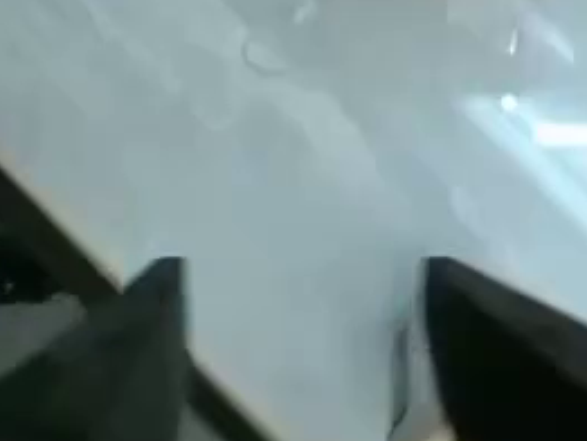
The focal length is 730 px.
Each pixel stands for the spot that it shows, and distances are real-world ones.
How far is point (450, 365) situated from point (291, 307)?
252 millimetres

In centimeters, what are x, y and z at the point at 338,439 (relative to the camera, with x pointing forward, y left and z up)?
(36.8, -2.1, -10.6)

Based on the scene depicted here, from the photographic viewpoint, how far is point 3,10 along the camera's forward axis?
0.323 meters

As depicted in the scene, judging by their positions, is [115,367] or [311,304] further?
[311,304]

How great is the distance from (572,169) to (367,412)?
14.7 cm

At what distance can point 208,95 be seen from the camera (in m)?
0.322

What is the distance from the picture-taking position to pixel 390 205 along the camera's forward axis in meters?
0.327

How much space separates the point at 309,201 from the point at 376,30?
81 mm

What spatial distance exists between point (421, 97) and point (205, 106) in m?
0.095

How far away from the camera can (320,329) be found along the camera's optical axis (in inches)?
13.76

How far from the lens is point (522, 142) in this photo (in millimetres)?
312

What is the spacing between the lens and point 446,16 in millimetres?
300

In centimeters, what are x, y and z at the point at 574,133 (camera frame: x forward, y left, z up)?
(30.8, -11.6, 3.7)

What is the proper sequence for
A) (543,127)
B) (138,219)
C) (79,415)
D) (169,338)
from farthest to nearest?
(138,219)
(543,127)
(169,338)
(79,415)

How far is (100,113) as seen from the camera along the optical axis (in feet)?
1.089

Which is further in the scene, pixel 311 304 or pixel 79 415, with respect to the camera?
pixel 311 304

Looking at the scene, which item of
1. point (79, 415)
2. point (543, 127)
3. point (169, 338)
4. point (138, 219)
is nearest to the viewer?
point (79, 415)

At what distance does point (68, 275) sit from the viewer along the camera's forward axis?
36.2cm

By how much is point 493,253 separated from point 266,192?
0.104 m

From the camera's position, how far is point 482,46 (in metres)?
0.302

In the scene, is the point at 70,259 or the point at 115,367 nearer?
the point at 115,367

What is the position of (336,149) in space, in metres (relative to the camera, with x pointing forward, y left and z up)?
(0.322, -0.018, 0.032)

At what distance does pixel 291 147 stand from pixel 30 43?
131mm
